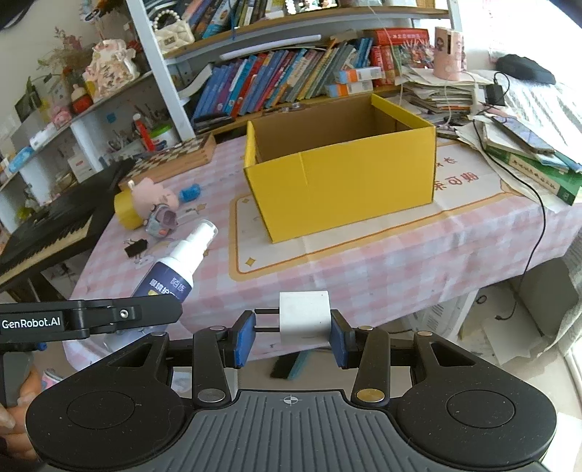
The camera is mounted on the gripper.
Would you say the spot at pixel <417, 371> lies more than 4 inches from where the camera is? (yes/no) no
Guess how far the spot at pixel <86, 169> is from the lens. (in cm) Roughly 80.2 centimetres.
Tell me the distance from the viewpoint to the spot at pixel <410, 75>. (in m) Estimated at 0.625 metres.
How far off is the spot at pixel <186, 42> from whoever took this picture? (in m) I'd say 0.551 metres.
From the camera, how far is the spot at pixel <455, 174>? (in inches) 15.2 inches.
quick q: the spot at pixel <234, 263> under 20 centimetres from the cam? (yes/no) no
